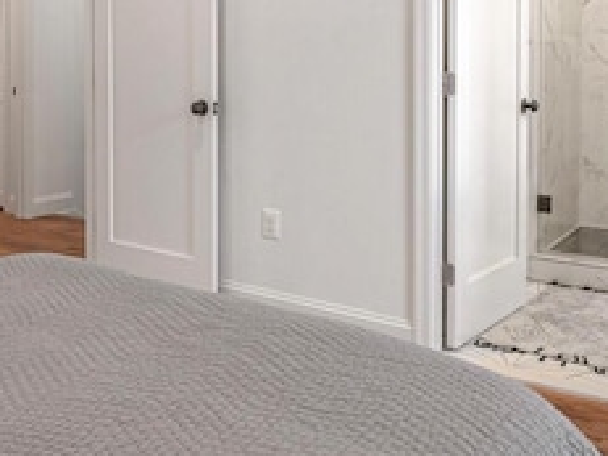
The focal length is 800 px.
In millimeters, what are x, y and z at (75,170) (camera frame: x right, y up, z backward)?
(-1741, 435, -5877)

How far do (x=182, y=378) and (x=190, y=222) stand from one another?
2.43m

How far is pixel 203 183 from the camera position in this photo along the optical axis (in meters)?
3.50

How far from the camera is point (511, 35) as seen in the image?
3589mm

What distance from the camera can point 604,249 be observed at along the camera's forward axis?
180 inches

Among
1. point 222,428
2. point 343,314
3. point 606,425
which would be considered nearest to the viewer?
point 222,428

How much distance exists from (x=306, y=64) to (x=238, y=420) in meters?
2.40

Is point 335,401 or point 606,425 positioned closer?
point 335,401

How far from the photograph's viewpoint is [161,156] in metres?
3.63

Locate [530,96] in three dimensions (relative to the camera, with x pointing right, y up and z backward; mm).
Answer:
(1124, 689, -4229)

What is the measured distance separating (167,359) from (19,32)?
15.8ft

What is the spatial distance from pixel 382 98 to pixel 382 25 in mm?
286

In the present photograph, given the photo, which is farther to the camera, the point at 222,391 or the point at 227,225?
the point at 227,225

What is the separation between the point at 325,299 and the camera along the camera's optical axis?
3.43 m

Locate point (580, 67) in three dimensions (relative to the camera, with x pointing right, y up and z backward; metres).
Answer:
(1.52, 0.92, -4.68)

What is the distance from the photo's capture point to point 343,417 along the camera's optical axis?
1.11 m

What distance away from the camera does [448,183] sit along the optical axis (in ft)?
10.4

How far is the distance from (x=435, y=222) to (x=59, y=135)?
3.51m

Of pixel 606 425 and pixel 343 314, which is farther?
pixel 343 314

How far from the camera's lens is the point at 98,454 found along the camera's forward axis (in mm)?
970

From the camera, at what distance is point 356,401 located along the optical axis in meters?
1.16

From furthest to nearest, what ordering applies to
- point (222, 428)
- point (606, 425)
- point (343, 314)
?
point (343, 314), point (606, 425), point (222, 428)

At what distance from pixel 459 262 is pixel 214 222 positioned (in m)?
1.02
